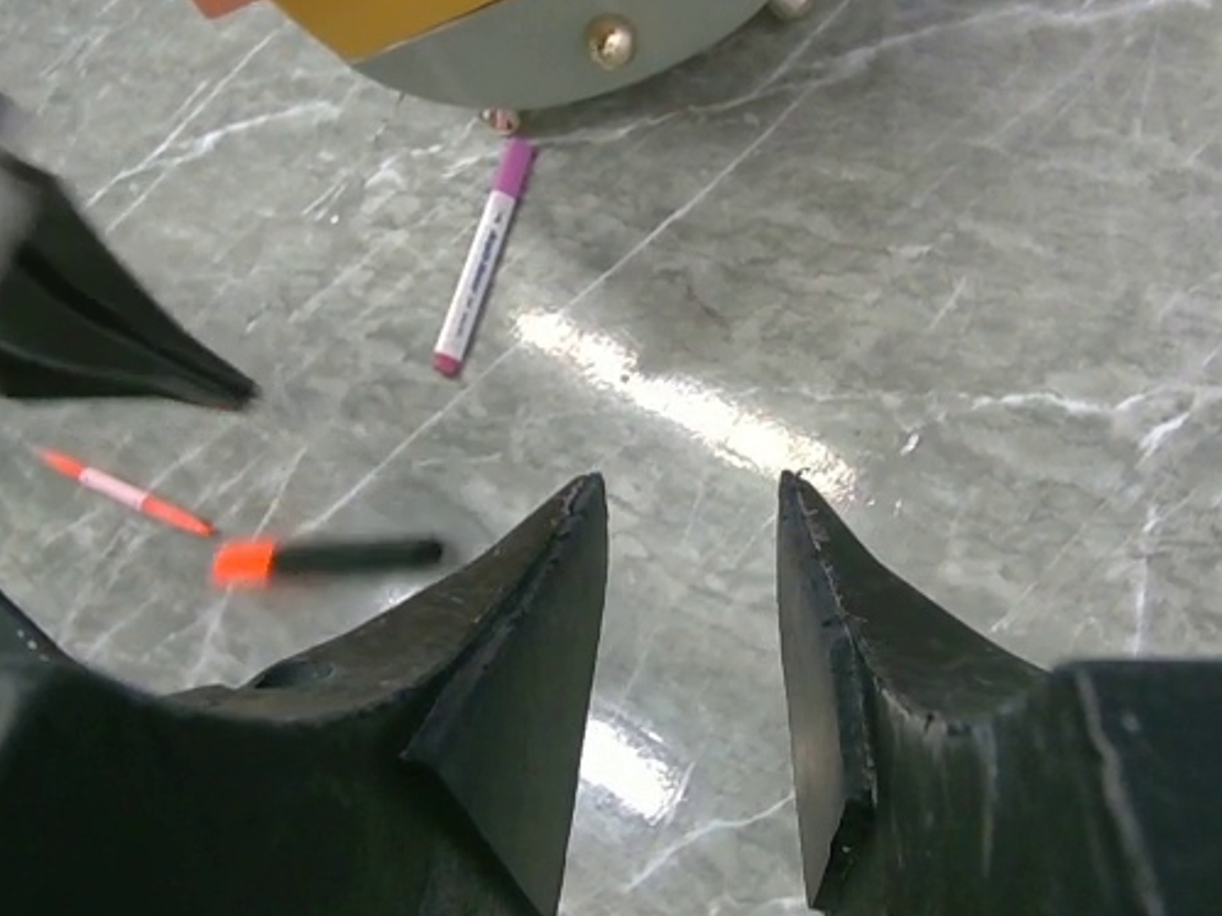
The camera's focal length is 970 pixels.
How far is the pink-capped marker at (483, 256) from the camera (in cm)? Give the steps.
Actual span ~ 12.5 cm
Edge pixels: (442, 374), (524, 141)
Apparent span = sqrt((524 - 442)**2 + (374 - 141)**2) = 247 px
Depth = focal length * actual span / apparent span = 970 * 12.5 / 247 = 49.1 cm
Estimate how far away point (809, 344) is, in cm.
40.8
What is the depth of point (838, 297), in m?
0.411
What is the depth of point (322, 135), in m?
0.536
